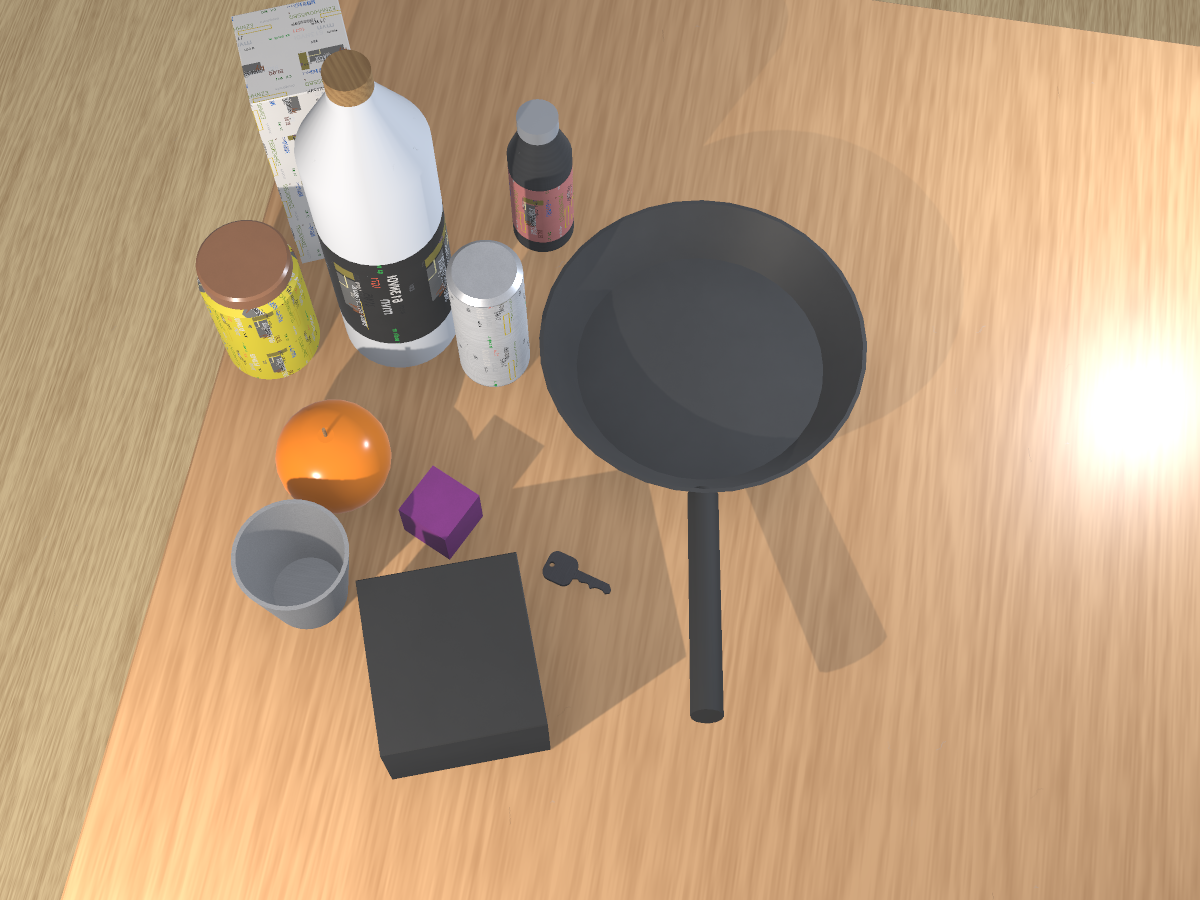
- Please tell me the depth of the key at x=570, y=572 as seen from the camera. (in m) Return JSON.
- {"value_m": 1.19}
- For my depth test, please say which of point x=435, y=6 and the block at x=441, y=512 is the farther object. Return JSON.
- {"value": "point x=435, y=6"}
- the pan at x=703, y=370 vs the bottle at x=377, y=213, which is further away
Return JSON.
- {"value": "pan"}
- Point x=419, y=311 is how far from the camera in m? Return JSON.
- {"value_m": 1.19}
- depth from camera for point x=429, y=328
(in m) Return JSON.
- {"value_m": 1.22}
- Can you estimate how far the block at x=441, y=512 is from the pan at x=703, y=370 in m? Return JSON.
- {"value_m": 0.23}
